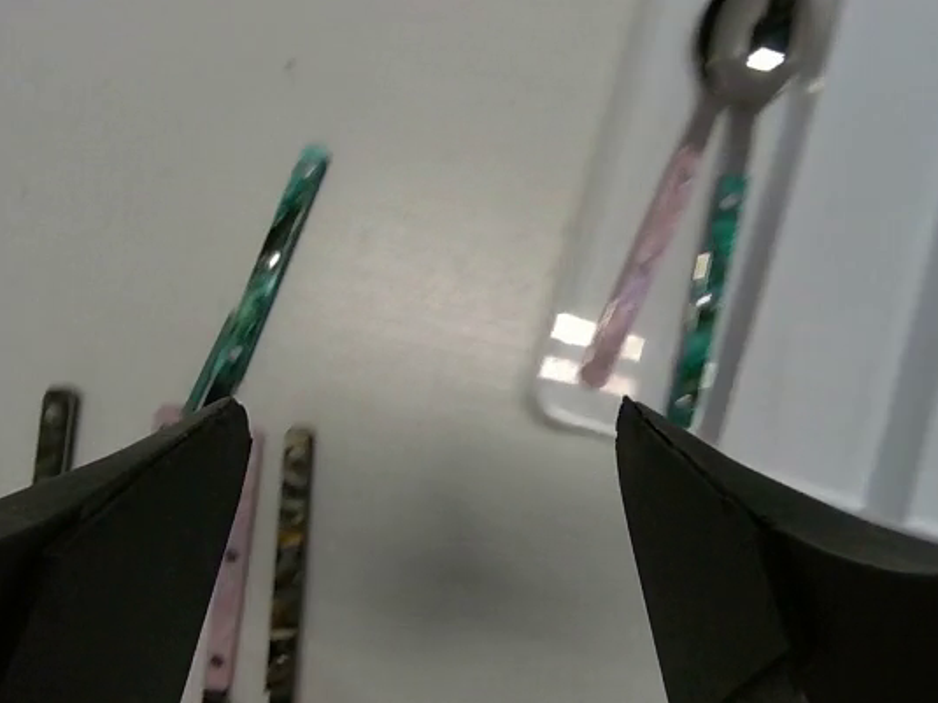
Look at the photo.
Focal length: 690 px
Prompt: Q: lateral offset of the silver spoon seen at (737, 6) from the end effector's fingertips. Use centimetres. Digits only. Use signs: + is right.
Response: 12.4

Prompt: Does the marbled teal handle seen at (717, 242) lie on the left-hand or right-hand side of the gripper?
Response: right

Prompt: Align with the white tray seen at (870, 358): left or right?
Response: right

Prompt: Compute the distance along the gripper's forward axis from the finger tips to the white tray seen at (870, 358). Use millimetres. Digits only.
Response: 108

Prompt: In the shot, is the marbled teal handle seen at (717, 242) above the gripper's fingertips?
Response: yes

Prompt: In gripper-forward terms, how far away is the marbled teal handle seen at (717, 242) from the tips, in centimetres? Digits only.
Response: 14.6

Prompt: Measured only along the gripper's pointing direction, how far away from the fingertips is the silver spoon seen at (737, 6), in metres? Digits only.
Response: 0.217

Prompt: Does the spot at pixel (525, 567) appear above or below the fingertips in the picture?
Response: below

